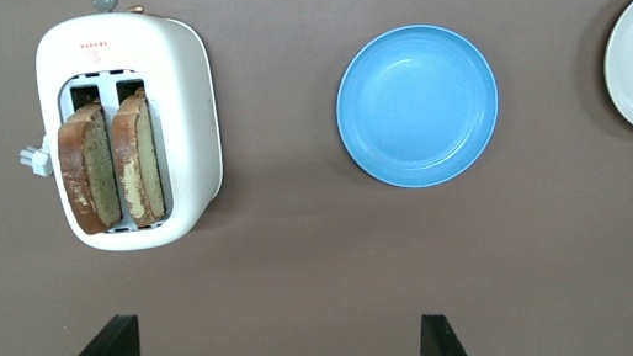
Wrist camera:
1. Tell me the sideways distance I'd have to cover to line up with the tan bread slice seen at [84, 150].
Left: 6.8 inches
2. Measured only along the gripper's pointing direction, how far away from the fingertips is the tan bread slice seen at [84, 150]?
Approximately 8.7 inches
3. Report the tan bread slice seen at [84, 150]'s offset above or below the gripper's aim line in the end effector's frame.
Up: 1.5 inches
